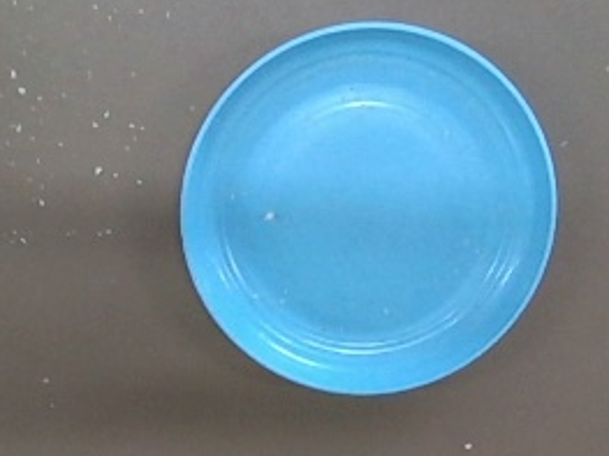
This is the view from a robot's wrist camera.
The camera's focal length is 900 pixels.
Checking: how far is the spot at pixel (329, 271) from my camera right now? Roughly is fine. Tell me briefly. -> 50 centimetres, roughly.
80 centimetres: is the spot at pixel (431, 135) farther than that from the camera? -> no
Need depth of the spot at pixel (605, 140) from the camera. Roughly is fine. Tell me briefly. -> Estimated at 50 centimetres.
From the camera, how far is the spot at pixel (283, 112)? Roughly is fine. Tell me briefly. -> Estimated at 48 centimetres.
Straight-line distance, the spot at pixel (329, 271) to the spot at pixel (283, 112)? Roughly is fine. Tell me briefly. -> Estimated: 9 centimetres.
